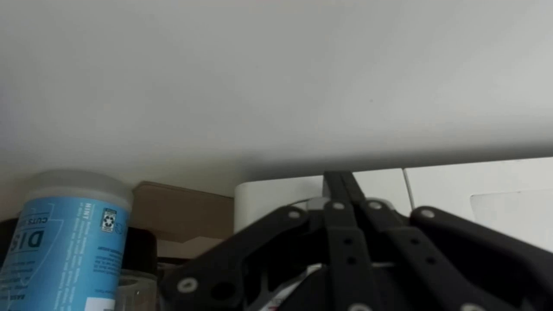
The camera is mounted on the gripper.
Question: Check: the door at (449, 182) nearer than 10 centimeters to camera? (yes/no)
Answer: no

